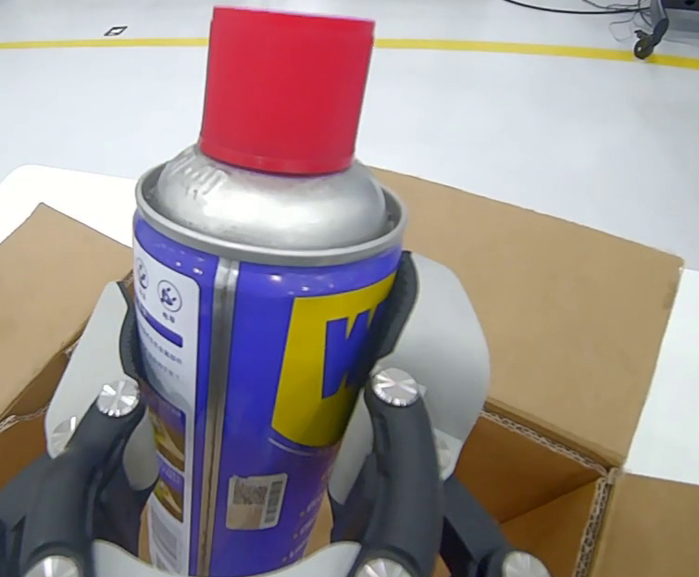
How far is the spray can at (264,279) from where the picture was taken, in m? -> 0.082 meters from the camera.
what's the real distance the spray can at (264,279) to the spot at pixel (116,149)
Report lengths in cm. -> It comes to 190.4 centimeters.
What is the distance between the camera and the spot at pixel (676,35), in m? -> That's 2.152 meters.
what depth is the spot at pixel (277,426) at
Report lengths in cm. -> Roughly 9.8 centimeters from the viewpoint.
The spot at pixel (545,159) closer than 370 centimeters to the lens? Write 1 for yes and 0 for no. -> 1
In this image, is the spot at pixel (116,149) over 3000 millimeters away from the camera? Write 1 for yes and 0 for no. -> 0
